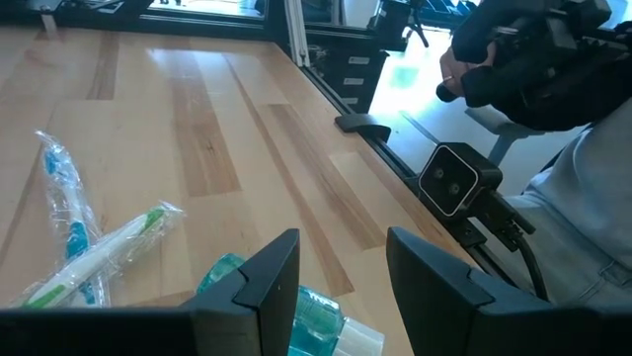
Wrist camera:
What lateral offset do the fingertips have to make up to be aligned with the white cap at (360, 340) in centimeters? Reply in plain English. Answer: 0.9 cm right or so.
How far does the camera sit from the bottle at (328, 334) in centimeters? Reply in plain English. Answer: 14.4 cm.
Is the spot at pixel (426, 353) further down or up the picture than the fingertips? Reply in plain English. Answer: In the picture, the spot at pixel (426, 353) appears further down.
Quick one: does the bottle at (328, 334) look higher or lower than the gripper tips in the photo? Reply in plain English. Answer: The bottle at (328, 334) is lower in the photo.
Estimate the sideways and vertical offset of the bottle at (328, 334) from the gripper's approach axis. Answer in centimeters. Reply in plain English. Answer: It's 0.6 cm left and 5.9 cm down.
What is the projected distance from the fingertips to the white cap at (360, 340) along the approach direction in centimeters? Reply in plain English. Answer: 1.5 cm.
